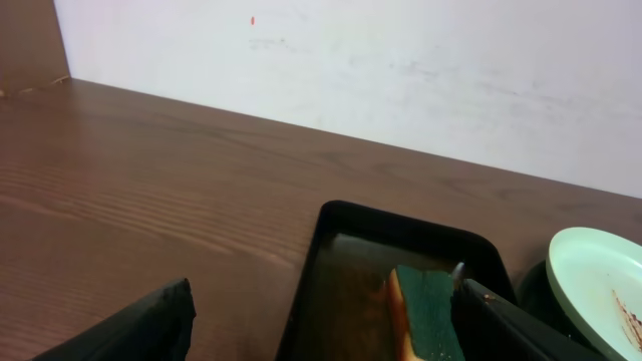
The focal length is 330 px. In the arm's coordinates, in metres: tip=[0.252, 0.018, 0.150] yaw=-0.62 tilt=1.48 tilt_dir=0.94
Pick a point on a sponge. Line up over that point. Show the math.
Sponge: pixel (426, 311)
Spot straight below the gripper: below the image
Offset right in the image ≈ 0.112 m
Offset up in the image ≈ 0.108 m
Image right, in the arm's axes = (cos(yaw), sin(yaw)) = (cos(-0.62), sin(-0.62)) = (0.814, -0.581)
Image up, in the arm's axes = (-sin(yaw), cos(yaw)) = (0.581, 0.814)
Move = offset right · image right + offset up · image up = 0.112 · (0.814, -0.581) + 0.108 · (0.581, 0.814) = (0.154, 0.023) m
Target = tip + move = (0.252, 0.018) + (0.154, 0.023) = (0.406, 0.041) m
Distance to move = √(0.154² + 0.023²) = 0.156 m
Lined up already (within 0.02 m)? 0.156 ≥ 0.02, so no
